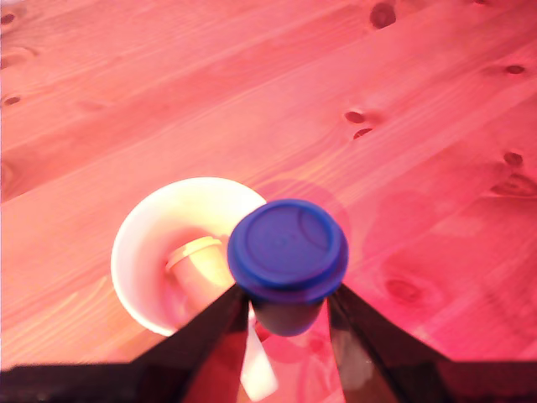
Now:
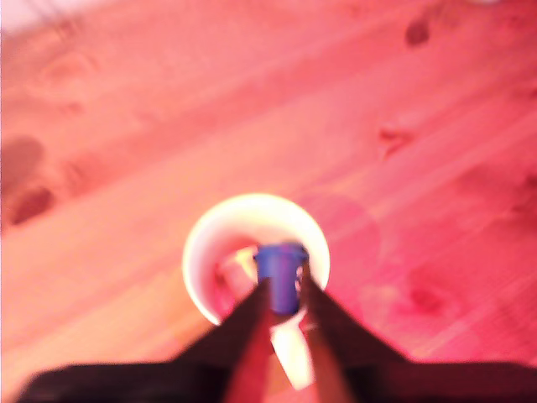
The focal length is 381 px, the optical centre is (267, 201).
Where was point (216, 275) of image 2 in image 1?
[163, 274]
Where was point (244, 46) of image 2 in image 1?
[200, 33]
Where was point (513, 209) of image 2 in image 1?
[493, 189]
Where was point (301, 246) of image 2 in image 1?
moved
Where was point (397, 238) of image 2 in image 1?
[369, 224]
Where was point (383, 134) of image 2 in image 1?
[350, 117]
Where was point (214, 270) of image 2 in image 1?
[159, 267]
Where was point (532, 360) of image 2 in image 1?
[524, 351]
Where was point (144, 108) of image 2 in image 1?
[90, 100]
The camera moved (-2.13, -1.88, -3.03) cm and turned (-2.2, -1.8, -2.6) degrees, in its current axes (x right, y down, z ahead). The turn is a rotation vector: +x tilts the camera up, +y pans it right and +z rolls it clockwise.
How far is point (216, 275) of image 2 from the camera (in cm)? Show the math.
Match in image 1: (163, 274)
Lens distortion: small
Corrected for the turn = (163, 274) rotated by (2.2, 1.8, 2.6) degrees = (174, 254)
Shift in x = 174 − 216 = -42 px
Pixels from centre = 174 − 267 = -93 px
Depth = (focal length × move right − pixels from centre × move ahead) / shift = (381 × (-2.13) − (-93) × (-3.03)) / (-42) = (-811.53 − 281.79) / (-42) = -1093.32 / (-42) = 26.0 cm
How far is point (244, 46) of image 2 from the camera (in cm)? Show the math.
Match in image 1: (200, 33)
Lens distortion: small
Corrected for the turn = (200, 33) rotated by (2.2, 1.8, 2.6) degrees = (219, 13)
Shift in y = 13 − 46 = -33 px
Pixels from centre = 13 − 201 = -188 px
Depth = (focal length × move down − pixels from centre × move ahead) / shift = (381 × (-1.88) − (-188) × (-3.03)) / (-33) = (-716.28 − 569.64) / (-33) = -1285.92 / (-33) = 39.0 cm
